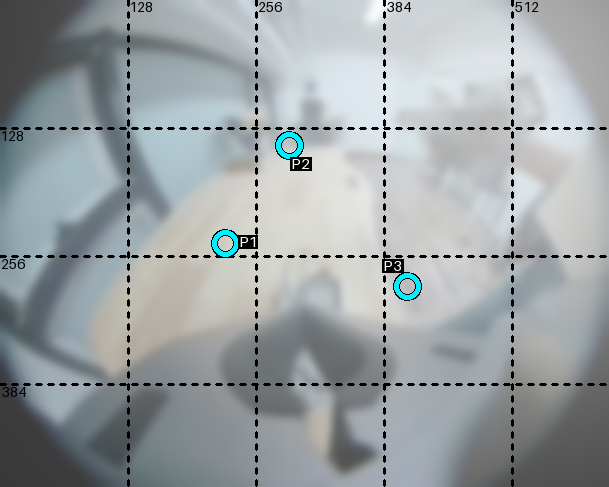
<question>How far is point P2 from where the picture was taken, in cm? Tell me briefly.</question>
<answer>Roughly 241.4 centimeters from the viewpoint.</answer>
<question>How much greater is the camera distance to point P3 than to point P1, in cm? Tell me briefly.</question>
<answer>56.2 centimeters more distance.</answer>
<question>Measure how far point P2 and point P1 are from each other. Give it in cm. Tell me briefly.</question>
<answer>It comes to 278.9 centimeters.</answer>
